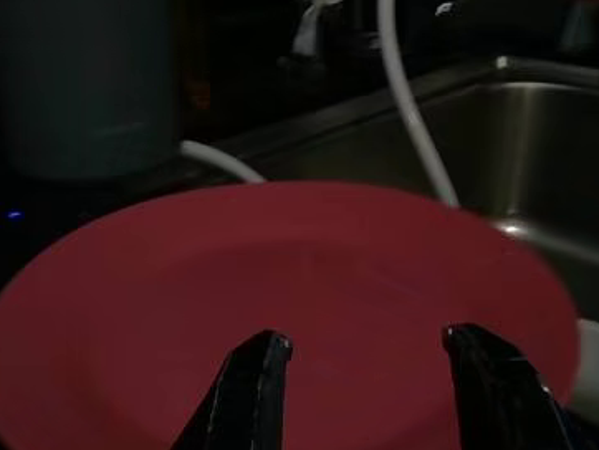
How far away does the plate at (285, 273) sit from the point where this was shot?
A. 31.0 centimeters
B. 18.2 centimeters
A. 31.0 centimeters
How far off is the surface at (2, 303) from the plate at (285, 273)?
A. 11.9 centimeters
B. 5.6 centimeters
A. 11.9 centimeters
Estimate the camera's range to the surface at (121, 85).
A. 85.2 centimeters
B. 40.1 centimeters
B. 40.1 centimeters
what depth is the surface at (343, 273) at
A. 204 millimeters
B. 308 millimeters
B. 308 millimeters
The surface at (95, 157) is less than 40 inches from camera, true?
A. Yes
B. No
A. Yes
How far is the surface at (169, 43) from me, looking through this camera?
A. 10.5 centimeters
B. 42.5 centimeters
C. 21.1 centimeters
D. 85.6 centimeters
B. 42.5 centimeters
